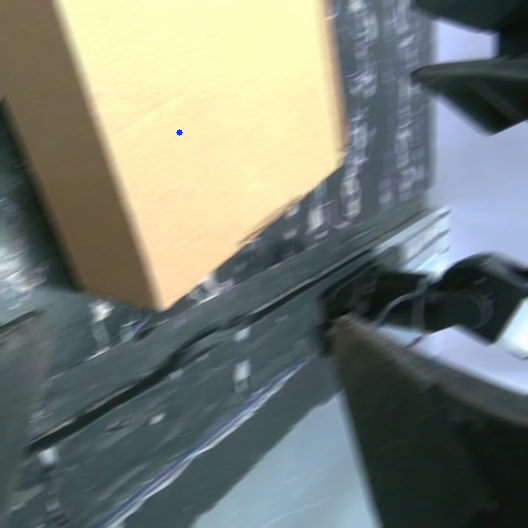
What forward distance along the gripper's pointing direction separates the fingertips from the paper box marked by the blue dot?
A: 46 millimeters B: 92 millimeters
B: 92 millimeters
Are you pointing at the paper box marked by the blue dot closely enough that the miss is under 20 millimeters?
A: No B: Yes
B: Yes
